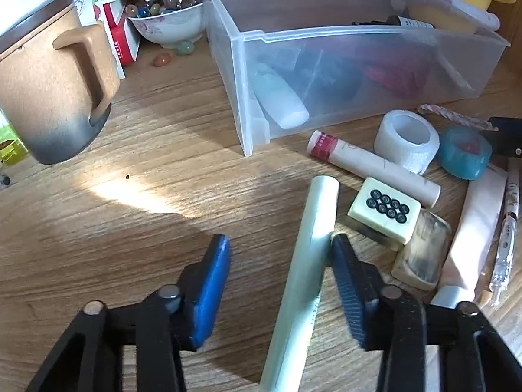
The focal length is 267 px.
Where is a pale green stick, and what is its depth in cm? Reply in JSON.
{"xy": [303, 276], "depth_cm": 10.4}
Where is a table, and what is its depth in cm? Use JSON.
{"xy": [116, 223], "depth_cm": 13.3}
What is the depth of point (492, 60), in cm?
17.2
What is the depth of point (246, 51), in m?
0.11
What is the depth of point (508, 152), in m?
0.14
